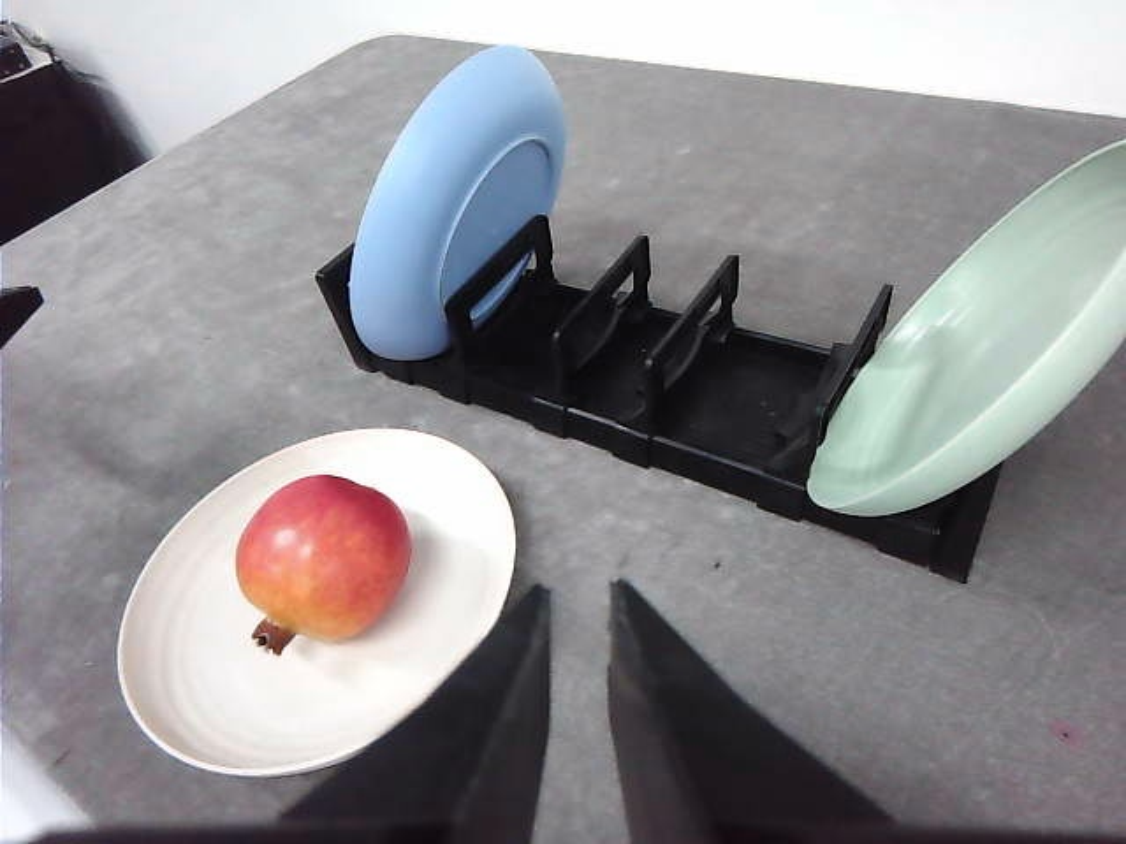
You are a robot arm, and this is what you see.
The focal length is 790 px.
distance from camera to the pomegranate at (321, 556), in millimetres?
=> It's 364 mm away.
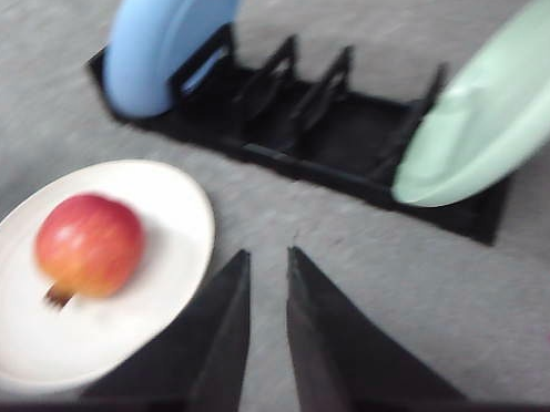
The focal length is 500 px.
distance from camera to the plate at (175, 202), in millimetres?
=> It's 444 mm away.
